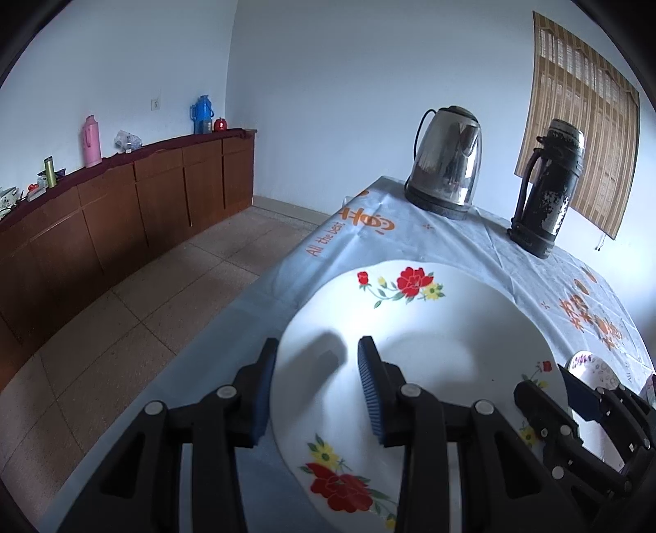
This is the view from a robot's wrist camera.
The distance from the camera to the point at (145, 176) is 1201 mm.
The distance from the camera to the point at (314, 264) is 269 mm.
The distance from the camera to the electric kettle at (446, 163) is 432 mm.
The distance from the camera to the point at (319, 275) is 255 mm.
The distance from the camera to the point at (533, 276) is 331 mm.
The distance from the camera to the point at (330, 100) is 1545 mm.
